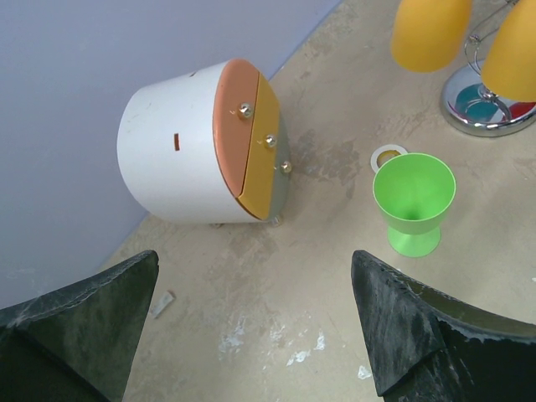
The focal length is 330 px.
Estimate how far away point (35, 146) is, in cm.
51.8
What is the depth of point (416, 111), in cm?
57.3
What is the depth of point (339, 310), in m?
0.490
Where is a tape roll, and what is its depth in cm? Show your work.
Position in the image: (380, 155)
Endpoints: (371, 164), (399, 146)
Span in pixels = sqrt((399 - 371)^2 + (164 - 146)^2) = 33 px
Real span ≈ 5.5 cm
Distance = focal length * real span / span in pixels = 330 * 5.5 / 33 = 55.0 cm
